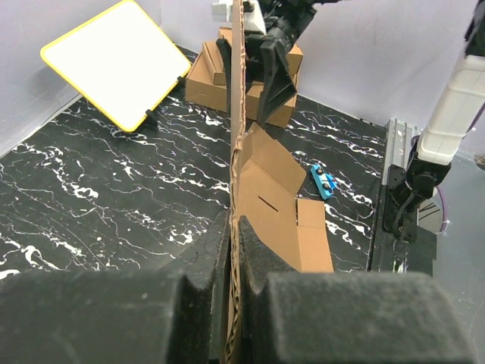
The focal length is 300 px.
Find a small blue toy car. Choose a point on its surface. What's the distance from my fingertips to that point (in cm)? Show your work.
Where the fingertips would meet: pixel (233, 221), depth ≈ 14.9 cm
Small blue toy car: pixel (326, 182), depth ≈ 62.4 cm
Ahead = object depth - fingertip depth = 62.4 - 14.9 = 47.5 cm
Right of the fingertips ≈ 18.9 cm
Down from the fingertips ≈ -2.2 cm
Straight-line distance = sqrt(ahead^2 + right^2 + down^2) = sqrt(47.5^2 + 18.9^2 + (-2.2)^2) = 51.2 cm
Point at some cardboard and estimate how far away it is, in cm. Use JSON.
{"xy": [202, 92], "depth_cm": 70.7}
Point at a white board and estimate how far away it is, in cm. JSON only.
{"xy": [117, 58], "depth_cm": 63.0}
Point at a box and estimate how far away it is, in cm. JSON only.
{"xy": [292, 229], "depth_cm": 54.4}
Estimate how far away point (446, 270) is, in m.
0.572
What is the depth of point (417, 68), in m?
0.717
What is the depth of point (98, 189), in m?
0.546
